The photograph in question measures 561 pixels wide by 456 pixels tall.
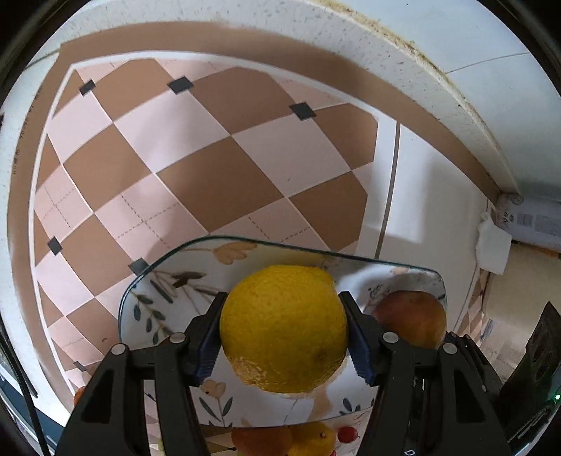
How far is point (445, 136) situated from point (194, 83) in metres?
0.249

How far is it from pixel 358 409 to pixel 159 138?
0.911 ft

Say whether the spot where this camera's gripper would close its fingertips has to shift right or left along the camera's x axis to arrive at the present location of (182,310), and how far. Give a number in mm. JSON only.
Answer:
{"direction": "left", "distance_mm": 58}

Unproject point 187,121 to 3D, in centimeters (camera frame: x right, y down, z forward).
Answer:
(-5.6, -7.0, 10.5)

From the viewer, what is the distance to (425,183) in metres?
0.166

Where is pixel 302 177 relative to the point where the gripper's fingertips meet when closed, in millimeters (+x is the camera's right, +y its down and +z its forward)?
(13, -73, 0)

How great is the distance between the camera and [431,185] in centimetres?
16.9

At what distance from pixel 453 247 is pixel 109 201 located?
12.94 inches

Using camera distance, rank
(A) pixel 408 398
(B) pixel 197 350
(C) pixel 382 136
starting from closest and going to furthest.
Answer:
(A) pixel 408 398, (B) pixel 197 350, (C) pixel 382 136

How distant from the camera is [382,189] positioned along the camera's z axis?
151 millimetres

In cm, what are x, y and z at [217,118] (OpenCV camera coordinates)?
(-3.8, -7.1, 11.0)

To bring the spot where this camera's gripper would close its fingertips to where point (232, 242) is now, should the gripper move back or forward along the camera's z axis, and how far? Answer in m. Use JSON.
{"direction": "back", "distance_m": 0.027}

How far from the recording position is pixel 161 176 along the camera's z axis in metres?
0.106

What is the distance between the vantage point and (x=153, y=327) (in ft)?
0.338

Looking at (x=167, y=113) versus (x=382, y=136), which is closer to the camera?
(x=167, y=113)

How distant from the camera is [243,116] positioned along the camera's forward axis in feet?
0.374

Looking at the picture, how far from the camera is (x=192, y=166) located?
4.35 inches

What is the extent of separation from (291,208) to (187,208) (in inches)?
2.48

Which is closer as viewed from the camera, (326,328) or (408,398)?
(408,398)

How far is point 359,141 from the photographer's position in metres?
0.139

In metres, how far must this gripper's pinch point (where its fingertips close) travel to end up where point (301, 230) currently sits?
0.042

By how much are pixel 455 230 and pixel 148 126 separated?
30.8 centimetres

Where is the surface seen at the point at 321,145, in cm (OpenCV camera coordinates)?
(2.6, -6.2, 13.1)

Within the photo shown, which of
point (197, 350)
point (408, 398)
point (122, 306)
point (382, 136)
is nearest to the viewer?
point (408, 398)

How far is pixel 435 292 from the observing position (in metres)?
0.155

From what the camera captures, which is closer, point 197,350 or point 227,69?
point 197,350

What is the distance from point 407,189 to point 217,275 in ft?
0.538
